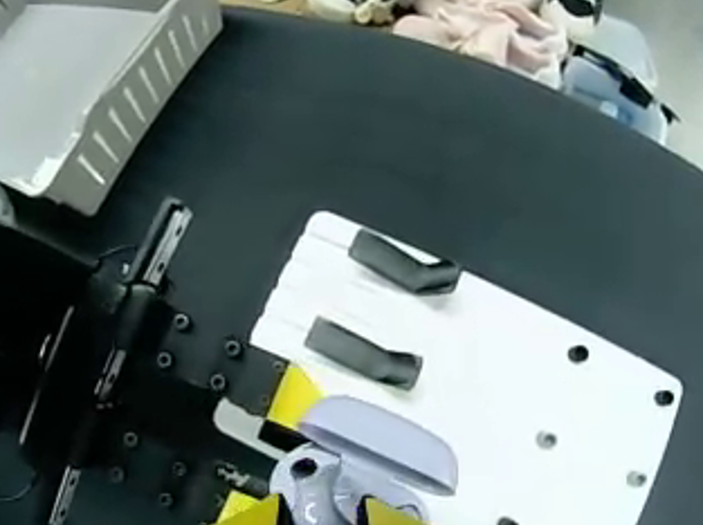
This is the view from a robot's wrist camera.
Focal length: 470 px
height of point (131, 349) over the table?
15.8 cm.
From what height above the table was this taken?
30.4 cm.
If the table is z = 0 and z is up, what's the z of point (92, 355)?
16.1 cm.
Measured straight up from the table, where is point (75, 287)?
16.7 cm.
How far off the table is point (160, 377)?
15.2 cm.
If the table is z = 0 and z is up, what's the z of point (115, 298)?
16.4 cm.
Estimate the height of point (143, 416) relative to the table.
15.2 cm.
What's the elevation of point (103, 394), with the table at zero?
15.7 cm.
